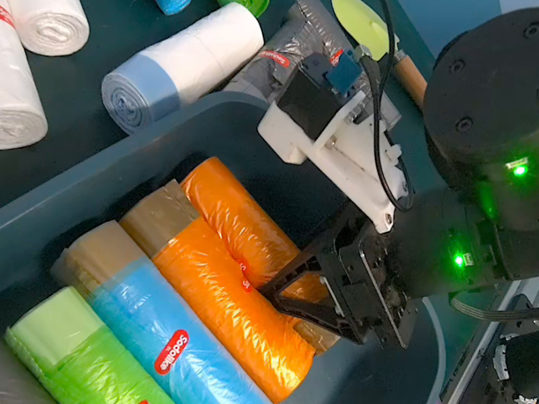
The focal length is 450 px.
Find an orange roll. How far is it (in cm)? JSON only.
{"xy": [179, 240], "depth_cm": 27.1}
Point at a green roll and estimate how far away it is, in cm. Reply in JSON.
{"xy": [62, 341], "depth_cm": 21.7}
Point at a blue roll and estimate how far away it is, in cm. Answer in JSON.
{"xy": [134, 300], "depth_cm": 24.3}
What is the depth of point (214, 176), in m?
0.296
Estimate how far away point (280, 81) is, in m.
0.358
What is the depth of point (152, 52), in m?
0.310
